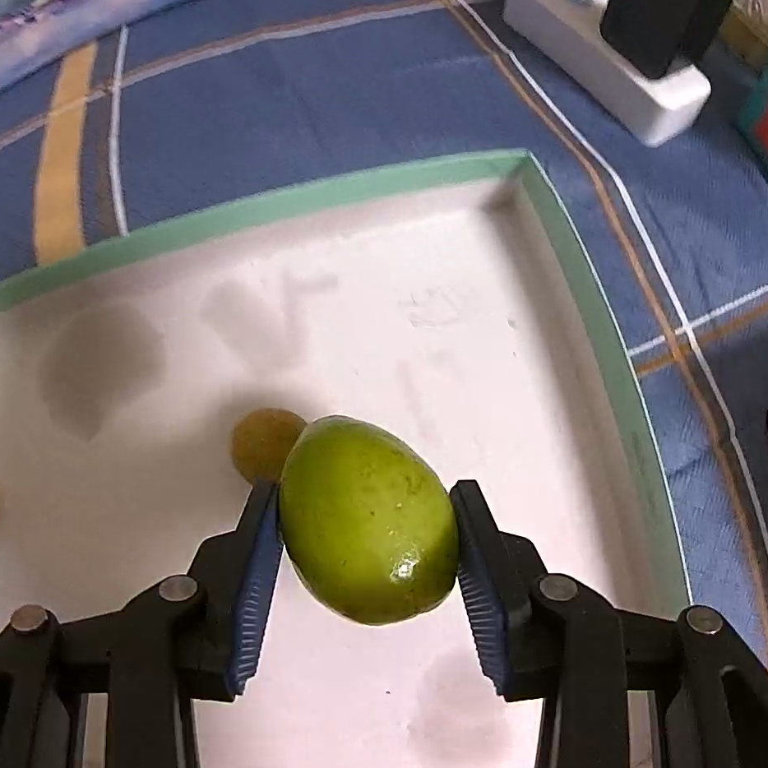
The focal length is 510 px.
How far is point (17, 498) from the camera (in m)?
0.161
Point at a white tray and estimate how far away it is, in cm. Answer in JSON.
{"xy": [568, 259], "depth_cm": 15.4}
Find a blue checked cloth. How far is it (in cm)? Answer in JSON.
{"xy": [282, 71], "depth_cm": 21.5}
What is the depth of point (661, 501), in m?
0.125
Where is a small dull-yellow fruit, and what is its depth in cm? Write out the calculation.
Location: (261, 453)
Opposite edges: (244, 479), (278, 407)
Span in pixels = √((278 - 244)² + (479 - 407)²) = 80 px
Actual span ≈ 2.4 cm
Depth = focal length · actual span / span in pixels = 510 · 2.4 / 80 = 15.3 cm
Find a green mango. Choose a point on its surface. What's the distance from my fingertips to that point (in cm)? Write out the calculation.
Where the fingertips would meet: pixel (365, 502), depth ≈ 12.9 cm
Green mango: pixel (369, 519), depth ≈ 9.2 cm
Forward = object depth - fingertip depth = 9.2 - 12.9 = -3.7 cm
Right of the fingertips ≈ 0.0 cm
Down from the fingertips ≈ -0.7 cm
Total distance = √(forward² + right² + down²) = √((-3.7)² + 0.0² + (-0.7)²) = 3.8 cm
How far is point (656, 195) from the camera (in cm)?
18.1
